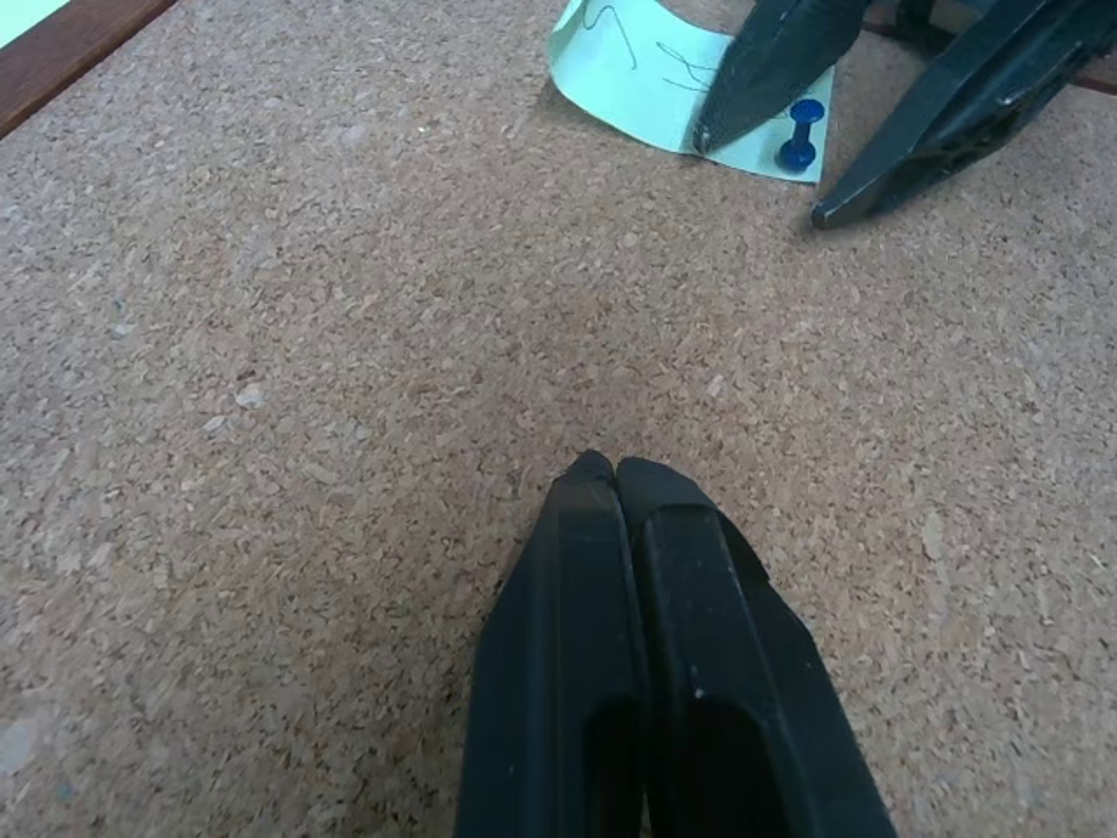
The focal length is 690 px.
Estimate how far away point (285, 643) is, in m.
0.091
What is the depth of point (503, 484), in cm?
10.5
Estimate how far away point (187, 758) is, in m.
0.084
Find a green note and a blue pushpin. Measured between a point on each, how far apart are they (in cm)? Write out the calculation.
Green note: at (634, 65), depth: about 16.3 cm
Blue pushpin: at (796, 152), depth: about 14.5 cm
Gap in the image plane: about 4.3 cm
Depth gap = 16.3 - 14.5 = 1.8 cm
Distance = sqrt(gap in the image plane^2 + depth gap^2) = sqrt(4.3^2 + 1.8^2) = 4.7 cm
